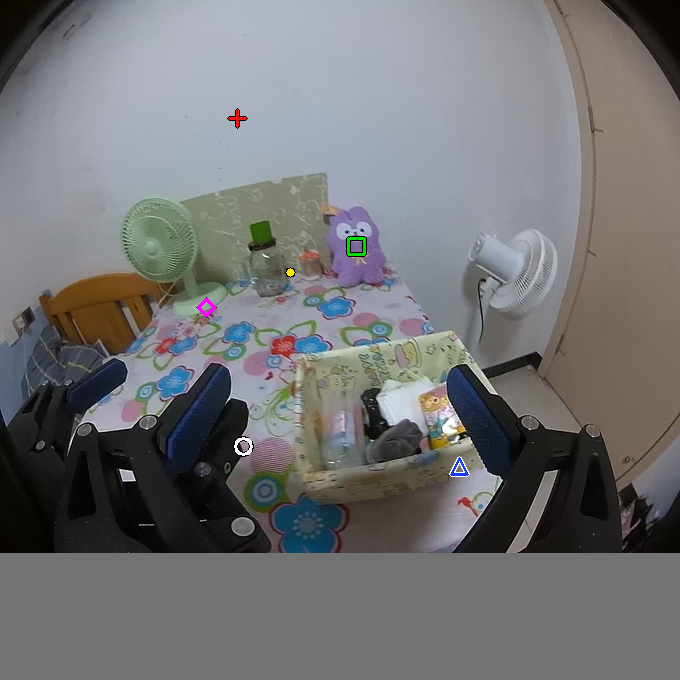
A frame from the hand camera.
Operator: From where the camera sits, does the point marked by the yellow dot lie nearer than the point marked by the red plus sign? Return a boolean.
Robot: False
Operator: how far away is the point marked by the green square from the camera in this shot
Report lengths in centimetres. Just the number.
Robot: 63.7
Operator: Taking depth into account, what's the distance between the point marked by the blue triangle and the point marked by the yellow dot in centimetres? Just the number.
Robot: 68.4
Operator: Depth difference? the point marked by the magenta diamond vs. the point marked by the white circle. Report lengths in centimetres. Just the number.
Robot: 34.7
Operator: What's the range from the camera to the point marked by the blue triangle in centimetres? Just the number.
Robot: 18.9
